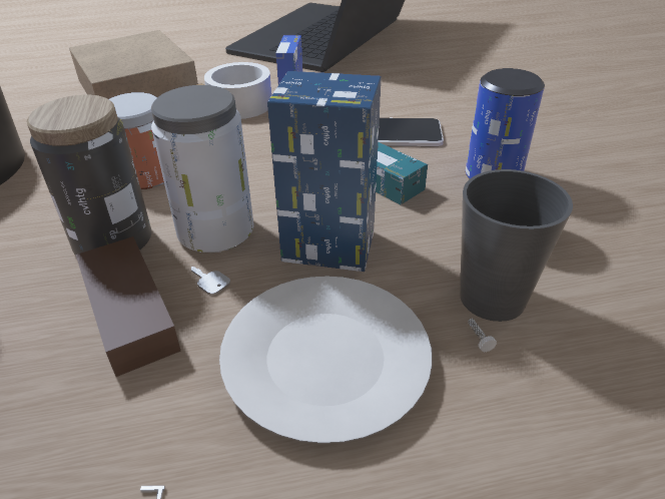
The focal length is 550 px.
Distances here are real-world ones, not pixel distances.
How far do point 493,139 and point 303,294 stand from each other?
0.279 metres

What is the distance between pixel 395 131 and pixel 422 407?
0.427 meters

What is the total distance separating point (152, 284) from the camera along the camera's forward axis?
486 millimetres

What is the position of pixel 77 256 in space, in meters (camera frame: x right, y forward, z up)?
(-0.242, 0.517, -0.006)

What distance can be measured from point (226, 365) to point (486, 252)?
0.224m

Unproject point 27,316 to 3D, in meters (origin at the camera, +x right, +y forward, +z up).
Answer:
(-0.281, 0.500, -0.062)

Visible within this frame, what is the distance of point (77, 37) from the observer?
1098 millimetres

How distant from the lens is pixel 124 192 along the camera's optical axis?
52.0 cm

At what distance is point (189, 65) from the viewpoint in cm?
83.2

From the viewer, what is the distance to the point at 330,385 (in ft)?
1.431

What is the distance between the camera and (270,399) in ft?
1.374

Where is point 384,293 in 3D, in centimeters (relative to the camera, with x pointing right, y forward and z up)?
(4.6, 49.9, -3.9)

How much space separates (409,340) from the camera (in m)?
0.461

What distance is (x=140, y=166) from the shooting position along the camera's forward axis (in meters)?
0.636

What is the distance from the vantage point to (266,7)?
4.027 ft

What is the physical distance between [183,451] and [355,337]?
164mm

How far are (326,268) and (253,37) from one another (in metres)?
0.662

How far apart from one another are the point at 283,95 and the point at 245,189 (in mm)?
125
